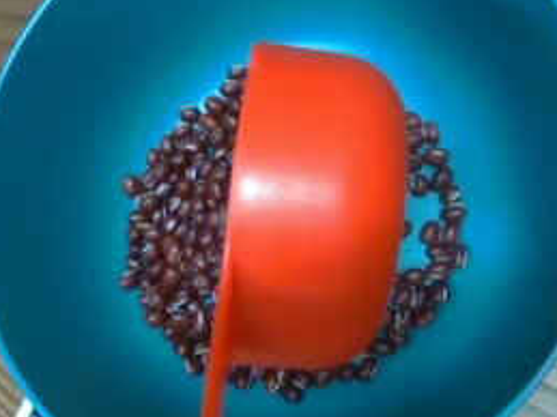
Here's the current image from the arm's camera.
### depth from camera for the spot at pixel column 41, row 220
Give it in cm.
Estimated at 21.6 cm.

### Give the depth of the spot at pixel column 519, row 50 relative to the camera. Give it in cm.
I'd say 18.8 cm.

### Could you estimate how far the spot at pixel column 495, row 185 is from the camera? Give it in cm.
The depth is 21.4 cm.

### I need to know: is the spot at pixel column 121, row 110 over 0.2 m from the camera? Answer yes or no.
Yes

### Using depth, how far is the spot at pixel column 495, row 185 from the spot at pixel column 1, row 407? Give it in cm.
The distance is about 22.1 cm.

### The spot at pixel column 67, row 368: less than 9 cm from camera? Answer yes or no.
No

